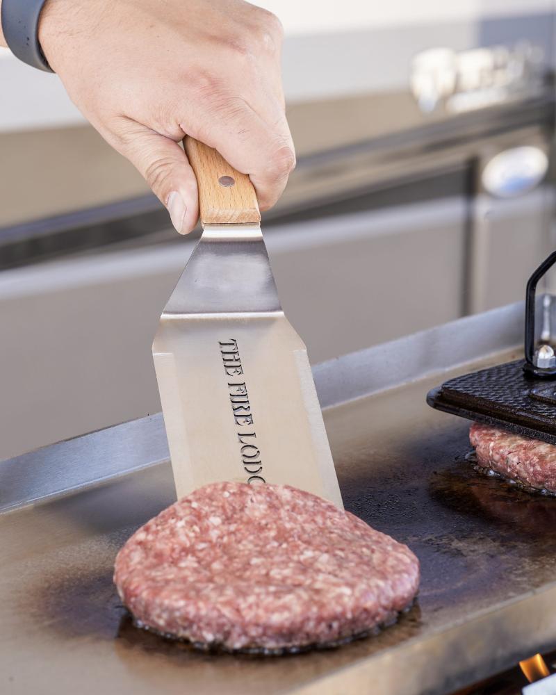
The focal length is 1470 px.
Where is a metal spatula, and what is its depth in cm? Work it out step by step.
Pixel: (236, 354)
Edges: (200, 143), (256, 482)
Size in pixels = √((256 − 200)² + (482 − 143)²) = 344 px
Real size ≈ 17.2 cm
Distance from the camera = focal length × real size / size in pixels = 1470 × 17.2 / 344 = 73.5 cm
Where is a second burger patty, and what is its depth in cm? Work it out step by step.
Pixel: (262, 570)
Edges: (116, 566), (418, 576)
Size in pixels = √((418 − 116)² + (576 − 566)²) = 302 px
Real size ≈ 13.3 cm
Distance from the camera = focal length × real size / size in pixels = 1470 × 13.3 / 302 = 64.7 cm
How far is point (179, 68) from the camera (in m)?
0.77
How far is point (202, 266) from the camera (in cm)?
76.1
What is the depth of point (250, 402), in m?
0.73
